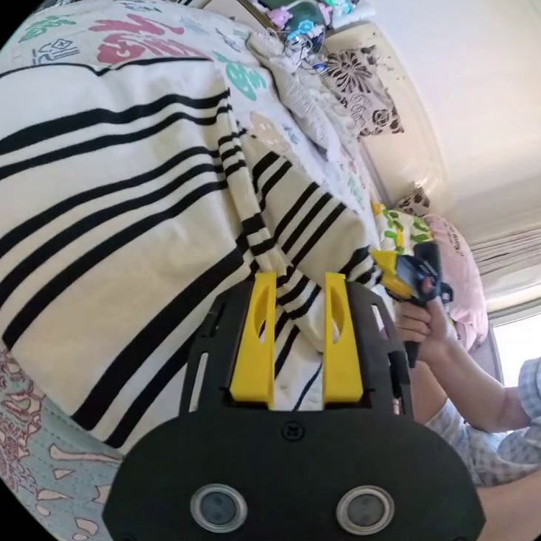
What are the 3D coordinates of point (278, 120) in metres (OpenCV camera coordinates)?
(0.007, -0.314, 0.366)

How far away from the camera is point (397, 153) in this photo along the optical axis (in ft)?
3.823

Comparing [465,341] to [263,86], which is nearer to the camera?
[263,86]

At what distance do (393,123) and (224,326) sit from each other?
57.33 inches

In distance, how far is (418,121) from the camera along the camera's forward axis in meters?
0.976

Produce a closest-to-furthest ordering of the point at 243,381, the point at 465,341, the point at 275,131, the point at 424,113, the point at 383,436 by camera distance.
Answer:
the point at 383,436, the point at 243,381, the point at 275,131, the point at 465,341, the point at 424,113

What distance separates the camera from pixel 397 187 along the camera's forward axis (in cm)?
132.0

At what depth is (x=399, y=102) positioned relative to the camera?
3.058 feet

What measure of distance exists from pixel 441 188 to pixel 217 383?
1.962 meters

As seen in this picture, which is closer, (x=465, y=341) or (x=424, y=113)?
(x=465, y=341)

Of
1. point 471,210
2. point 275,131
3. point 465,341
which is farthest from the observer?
point 471,210

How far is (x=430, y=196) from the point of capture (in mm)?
1296

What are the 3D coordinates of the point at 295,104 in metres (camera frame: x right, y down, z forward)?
(0.047, -0.403, 0.402)

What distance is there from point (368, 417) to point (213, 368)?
0.055 m

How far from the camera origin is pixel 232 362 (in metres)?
0.072

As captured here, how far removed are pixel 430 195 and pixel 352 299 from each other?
6.084 feet

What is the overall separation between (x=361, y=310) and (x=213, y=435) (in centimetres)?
7.7

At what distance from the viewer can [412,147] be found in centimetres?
110.6

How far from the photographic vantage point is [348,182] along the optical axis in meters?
0.638

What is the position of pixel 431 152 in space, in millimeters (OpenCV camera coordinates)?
(1184, -904, 1086)

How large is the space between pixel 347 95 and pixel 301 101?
0.747m

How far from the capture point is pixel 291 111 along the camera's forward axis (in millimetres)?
416
